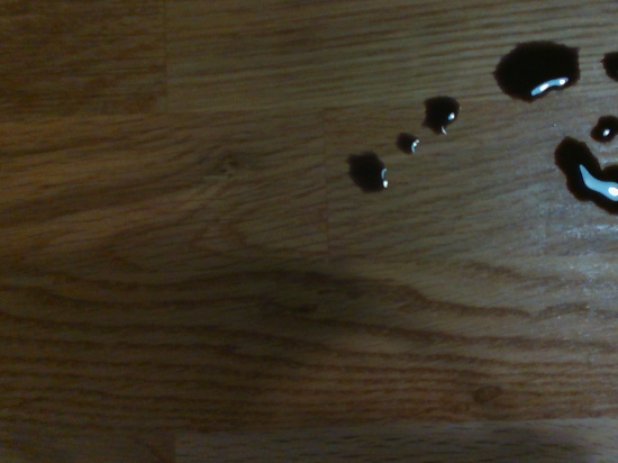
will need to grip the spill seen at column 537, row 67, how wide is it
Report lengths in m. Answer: 0.017 meters
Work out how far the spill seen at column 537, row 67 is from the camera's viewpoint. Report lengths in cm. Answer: 20.8 centimeters
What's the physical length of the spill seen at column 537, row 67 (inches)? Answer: 1.0 inches
